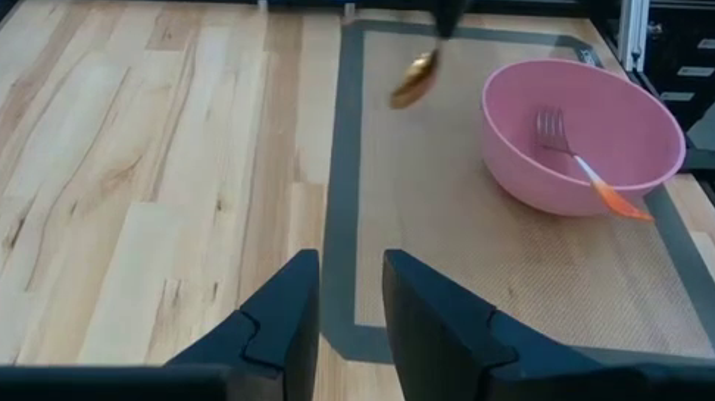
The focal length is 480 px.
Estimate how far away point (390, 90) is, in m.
0.50
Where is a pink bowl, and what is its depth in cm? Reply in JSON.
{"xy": [623, 129], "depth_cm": 40.3}
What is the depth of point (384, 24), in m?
0.58
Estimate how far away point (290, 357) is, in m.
0.06
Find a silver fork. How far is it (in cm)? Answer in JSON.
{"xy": [550, 125], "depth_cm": 43.5}
